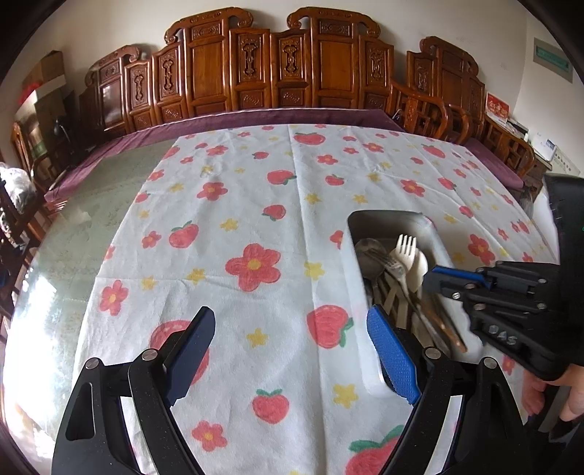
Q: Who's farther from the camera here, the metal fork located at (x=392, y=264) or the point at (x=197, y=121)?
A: My answer is the point at (x=197, y=121).
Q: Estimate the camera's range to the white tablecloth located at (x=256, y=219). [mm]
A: Estimated at 326 mm.
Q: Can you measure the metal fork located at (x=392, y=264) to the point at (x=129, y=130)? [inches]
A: It's about 62.3 in.
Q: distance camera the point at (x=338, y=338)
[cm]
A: Estimated at 21.7 cm.
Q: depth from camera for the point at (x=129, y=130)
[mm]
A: Its depth is about 1004 mm.
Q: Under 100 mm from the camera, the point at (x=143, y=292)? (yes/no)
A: No
